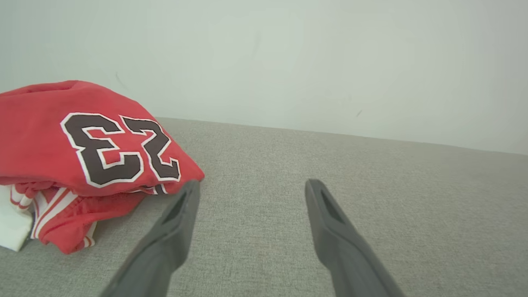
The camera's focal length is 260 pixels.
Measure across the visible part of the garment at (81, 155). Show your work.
Real size ~ 13.8 cm
Edge pixels: (35, 212), (129, 99)
Size in pixels = sqrt((129 - 35)**2 + (212 - 99)**2) = 147 px
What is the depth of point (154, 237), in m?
0.080
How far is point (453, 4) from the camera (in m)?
0.519
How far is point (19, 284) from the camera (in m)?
0.196
